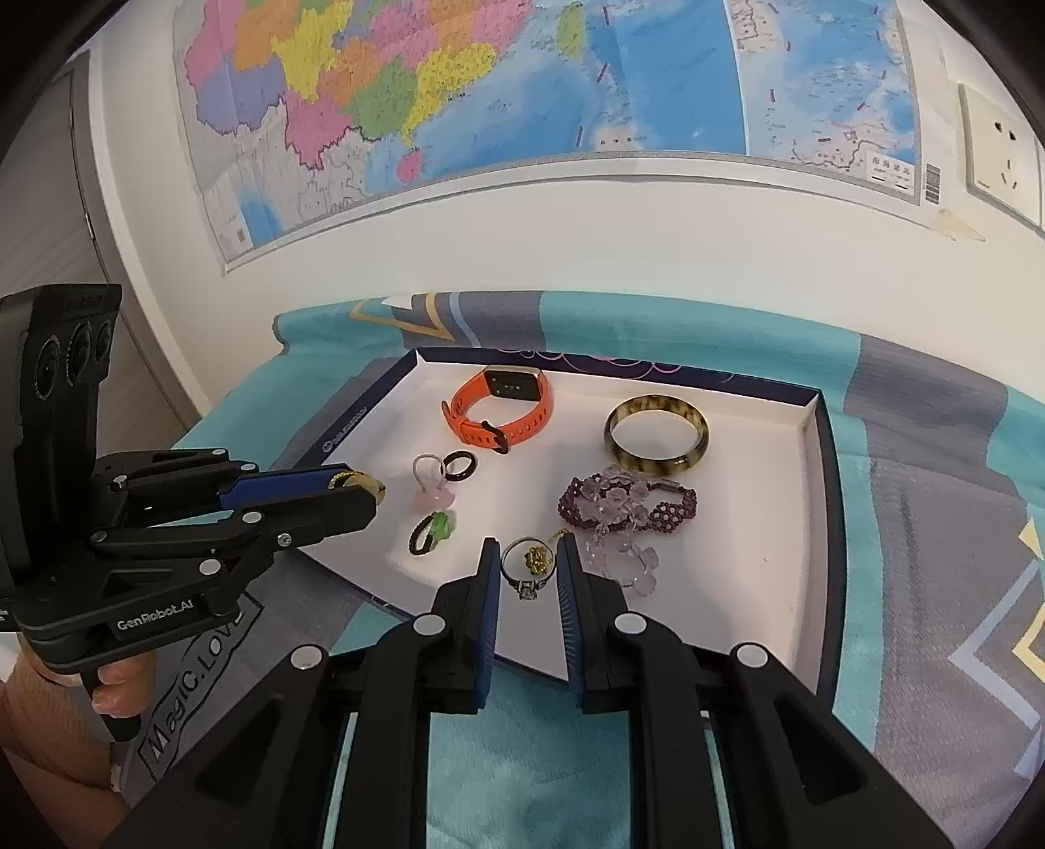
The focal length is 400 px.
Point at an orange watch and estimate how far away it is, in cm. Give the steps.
Position in the image: (502, 381)
Edge pixels: (459, 438), (544, 376)
Apparent size = √((544 − 459)² + (438 − 376)²) = 105 px
Real size ≈ 6.7 cm
Depth = focal length × real size ÷ apparent size = 400 × 6.7 ÷ 105 = 25.5 cm
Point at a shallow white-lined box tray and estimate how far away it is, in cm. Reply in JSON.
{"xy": [756, 570], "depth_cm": 15.6}
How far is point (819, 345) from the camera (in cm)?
22.0
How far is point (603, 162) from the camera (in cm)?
22.6
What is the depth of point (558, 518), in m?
0.201
